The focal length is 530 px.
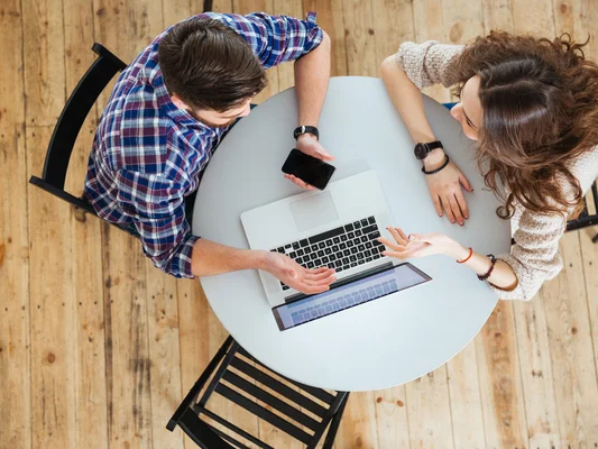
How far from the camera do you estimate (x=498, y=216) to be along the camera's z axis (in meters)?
1.44

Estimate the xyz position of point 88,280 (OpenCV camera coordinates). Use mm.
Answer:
(-864, 228, 2162)

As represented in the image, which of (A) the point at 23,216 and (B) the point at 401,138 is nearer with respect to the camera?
(B) the point at 401,138

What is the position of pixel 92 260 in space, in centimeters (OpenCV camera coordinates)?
(-85, 15, 217)

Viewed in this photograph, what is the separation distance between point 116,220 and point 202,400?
0.63 meters

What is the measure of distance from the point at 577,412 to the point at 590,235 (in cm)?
70

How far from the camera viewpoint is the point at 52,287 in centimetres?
216

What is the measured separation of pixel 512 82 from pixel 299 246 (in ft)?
2.11

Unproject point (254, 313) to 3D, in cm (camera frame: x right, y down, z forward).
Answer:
(-12, 24, 141)

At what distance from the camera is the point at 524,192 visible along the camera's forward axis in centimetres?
132

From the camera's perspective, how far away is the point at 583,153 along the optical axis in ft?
4.37

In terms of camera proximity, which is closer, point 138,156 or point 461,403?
point 138,156

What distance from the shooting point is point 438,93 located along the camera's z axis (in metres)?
2.20

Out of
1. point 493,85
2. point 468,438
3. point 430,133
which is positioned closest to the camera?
point 493,85

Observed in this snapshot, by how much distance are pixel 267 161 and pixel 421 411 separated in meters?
1.26

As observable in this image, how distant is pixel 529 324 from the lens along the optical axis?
2.14 metres

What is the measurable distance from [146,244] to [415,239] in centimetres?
68

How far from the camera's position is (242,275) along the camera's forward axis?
1.42m

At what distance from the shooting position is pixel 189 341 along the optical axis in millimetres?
2142

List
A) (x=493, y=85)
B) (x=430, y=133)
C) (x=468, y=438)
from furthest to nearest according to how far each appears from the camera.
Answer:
(x=468, y=438), (x=430, y=133), (x=493, y=85)

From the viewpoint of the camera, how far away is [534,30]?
2256mm

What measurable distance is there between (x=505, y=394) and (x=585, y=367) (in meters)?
0.33

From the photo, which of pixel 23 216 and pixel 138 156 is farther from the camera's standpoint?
pixel 23 216
